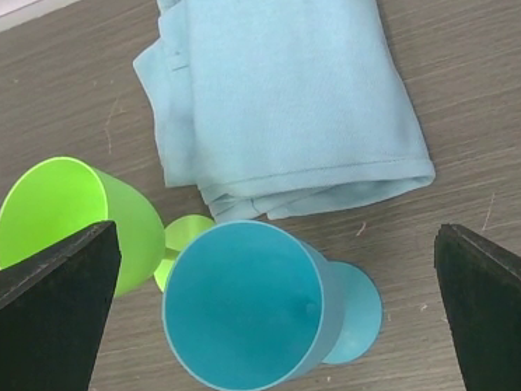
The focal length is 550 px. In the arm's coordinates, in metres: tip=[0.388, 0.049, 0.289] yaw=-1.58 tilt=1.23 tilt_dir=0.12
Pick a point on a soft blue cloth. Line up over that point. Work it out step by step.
Soft blue cloth: at (285, 114)
Spot straight below the gripper: (416, 310)
Offset right in the image: about -0.077 m
Offset up in the image: about 0.140 m
Image right, in the arm's axes = (cos(yaw), sin(yaw)) = (cos(-1.58), sin(-1.58)) = (-0.009, -1.000)
Image up, in the arm's axes = (-sin(yaw), cos(yaw)) = (1.000, -0.009)
Move = offset right * image right + offset up * image up = -0.077 * (-0.009, -1.000) + 0.140 * (1.000, -0.009) = (0.141, 0.076) m
New position = tip + move = (0.388, 0.049) + (0.141, 0.076) = (0.529, 0.125) m
Distance to move = sqrt(0.141^2 + 0.076^2) = 0.160 m
Lined up to begin with (within 0.02 m)? 0.160 >= 0.02, so no
